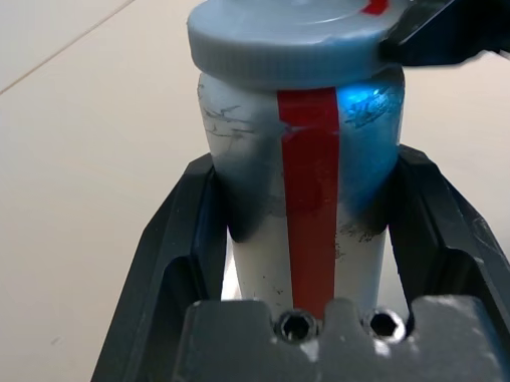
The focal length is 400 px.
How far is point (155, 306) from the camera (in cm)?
7.0
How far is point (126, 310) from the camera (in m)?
0.070
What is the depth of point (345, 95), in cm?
8.2
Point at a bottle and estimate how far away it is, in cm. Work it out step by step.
Pixel: (300, 193)
Edges: (209, 144), (397, 148)
Size in the image = sqrt((397 - 209)^2 + (148 - 144)^2) = 188 px
Physical size ≈ 4.6 cm
Depth = focal length * physical size / size in the image = 400 * 4.6 / 188 = 9.8 cm
